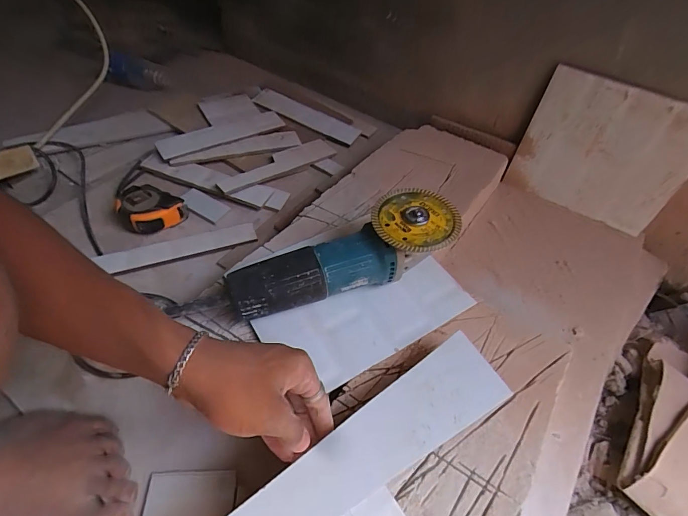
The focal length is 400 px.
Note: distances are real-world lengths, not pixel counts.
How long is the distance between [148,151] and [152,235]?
0.662ft

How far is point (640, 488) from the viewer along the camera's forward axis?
53.3cm

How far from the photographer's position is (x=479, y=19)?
62.7cm

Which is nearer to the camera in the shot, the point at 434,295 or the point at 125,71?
the point at 434,295

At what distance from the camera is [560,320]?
58.3 cm

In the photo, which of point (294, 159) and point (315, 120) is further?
point (315, 120)

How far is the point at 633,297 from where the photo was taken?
0.616 meters

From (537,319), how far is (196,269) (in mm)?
514

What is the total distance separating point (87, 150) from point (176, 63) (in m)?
0.389

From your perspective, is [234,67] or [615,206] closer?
[615,206]

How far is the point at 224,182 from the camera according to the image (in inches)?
26.70

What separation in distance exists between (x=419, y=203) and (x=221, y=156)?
17.12 inches

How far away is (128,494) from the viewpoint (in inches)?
15.83

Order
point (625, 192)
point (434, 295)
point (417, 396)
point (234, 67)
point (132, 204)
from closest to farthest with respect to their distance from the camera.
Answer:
point (417, 396), point (434, 295), point (132, 204), point (625, 192), point (234, 67)

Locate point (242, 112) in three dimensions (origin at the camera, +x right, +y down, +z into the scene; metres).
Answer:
(-0.212, -0.303, 0.826)

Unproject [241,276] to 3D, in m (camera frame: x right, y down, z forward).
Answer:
(-0.110, 0.020, 0.427)

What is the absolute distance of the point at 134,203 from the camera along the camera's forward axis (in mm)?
613

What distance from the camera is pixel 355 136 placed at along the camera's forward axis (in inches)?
32.15

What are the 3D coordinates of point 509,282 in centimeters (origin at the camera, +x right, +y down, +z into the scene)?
(26.0, 3.8, 62.1)

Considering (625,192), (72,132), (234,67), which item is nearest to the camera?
(625,192)

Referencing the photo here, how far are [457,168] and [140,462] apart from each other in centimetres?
60.3

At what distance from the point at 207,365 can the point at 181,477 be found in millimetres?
225

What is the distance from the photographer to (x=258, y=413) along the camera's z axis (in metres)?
0.276
